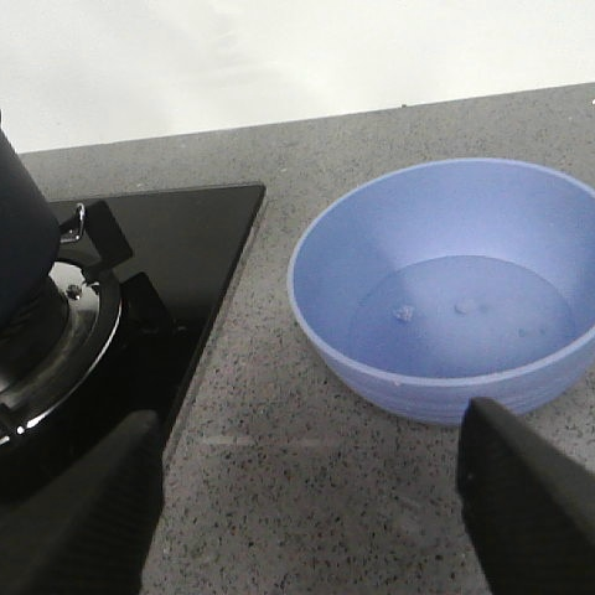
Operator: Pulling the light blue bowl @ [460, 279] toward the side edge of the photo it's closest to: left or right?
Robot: Right
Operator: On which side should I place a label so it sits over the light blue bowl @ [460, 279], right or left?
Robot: Right
